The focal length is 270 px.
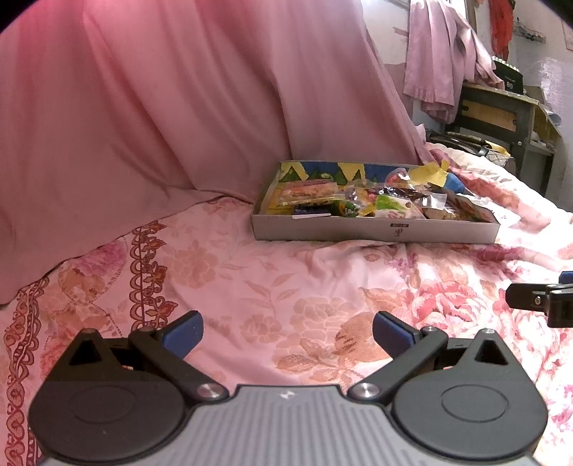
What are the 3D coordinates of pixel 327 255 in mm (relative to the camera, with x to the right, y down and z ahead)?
(43, 7, 300)

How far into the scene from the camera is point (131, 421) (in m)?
0.041

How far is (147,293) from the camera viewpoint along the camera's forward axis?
24.4 centimetres

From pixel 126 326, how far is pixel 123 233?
0.168 meters

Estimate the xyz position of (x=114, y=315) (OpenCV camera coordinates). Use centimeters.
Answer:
(-17.3, 6.6, 21.6)

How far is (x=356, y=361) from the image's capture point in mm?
191

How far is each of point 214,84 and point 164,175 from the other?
0.627ft

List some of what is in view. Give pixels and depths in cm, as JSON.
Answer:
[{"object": "hanging pink curtain", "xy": [161, 107], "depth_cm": 34.4}, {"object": "shallow grey cardboard tray", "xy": [372, 231], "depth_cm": 31.4}, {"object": "flowered bedsheet", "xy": [271, 286], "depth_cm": 26.7}]

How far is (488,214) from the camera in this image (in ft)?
0.884

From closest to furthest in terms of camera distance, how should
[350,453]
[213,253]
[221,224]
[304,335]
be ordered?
[350,453] → [304,335] → [213,253] → [221,224]

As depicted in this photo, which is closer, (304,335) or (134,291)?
(304,335)

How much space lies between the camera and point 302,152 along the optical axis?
541mm

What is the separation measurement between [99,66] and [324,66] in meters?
0.436

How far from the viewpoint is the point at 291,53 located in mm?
398

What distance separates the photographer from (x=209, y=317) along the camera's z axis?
0.224 m

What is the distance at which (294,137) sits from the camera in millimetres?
511

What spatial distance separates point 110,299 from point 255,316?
0.525ft

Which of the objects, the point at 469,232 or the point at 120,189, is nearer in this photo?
the point at 469,232
